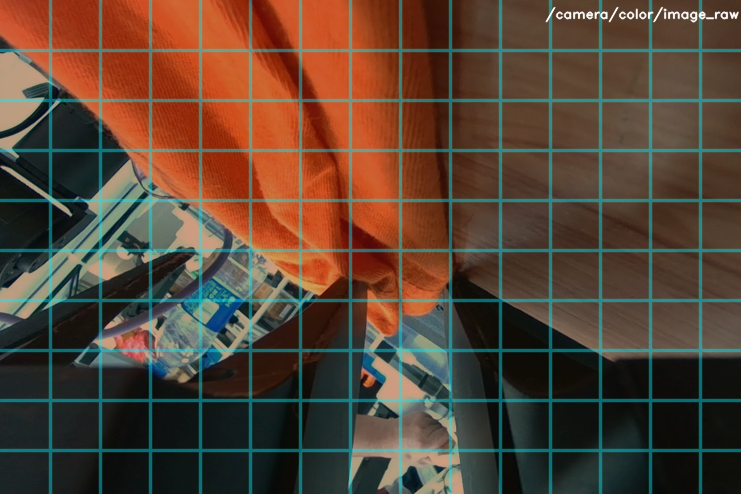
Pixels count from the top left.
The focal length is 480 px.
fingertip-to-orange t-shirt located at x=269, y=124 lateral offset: 0.023 m left
